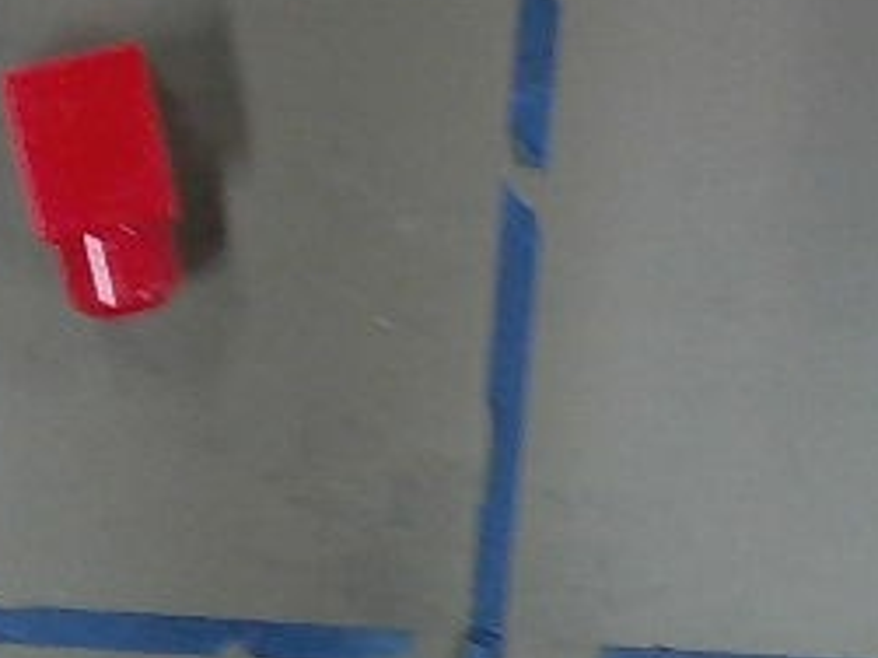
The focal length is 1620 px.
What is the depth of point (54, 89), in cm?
34.2
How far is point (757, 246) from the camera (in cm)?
38.6
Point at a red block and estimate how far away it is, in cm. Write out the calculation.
Position in the image: (82, 110)
Opposite edges: (70, 56), (131, 311)
Apparent span = √((131 - 70)² + (311 - 56)²) = 262 px
Actual span ≈ 5.7 cm
Distance = focal length · actual span / apparent span = 1620 · 5.7 / 262 = 35.2 cm
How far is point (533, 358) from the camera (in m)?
0.387
